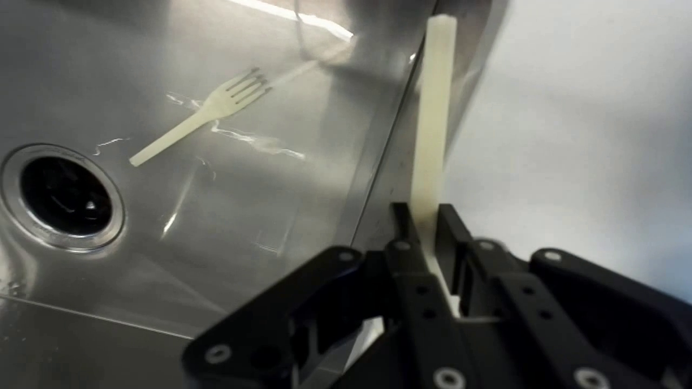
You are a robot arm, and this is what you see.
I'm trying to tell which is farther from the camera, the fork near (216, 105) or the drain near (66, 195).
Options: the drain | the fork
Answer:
the drain
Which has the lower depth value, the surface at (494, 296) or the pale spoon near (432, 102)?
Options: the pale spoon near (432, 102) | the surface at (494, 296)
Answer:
the surface at (494, 296)
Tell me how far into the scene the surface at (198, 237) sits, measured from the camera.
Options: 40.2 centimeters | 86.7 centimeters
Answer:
40.2 centimeters
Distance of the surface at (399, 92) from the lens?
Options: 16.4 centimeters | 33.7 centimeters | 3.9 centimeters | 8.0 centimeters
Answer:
33.7 centimeters
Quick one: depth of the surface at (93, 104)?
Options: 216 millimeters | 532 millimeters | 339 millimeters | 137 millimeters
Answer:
339 millimeters
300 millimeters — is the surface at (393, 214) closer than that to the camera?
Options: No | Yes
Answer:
Yes
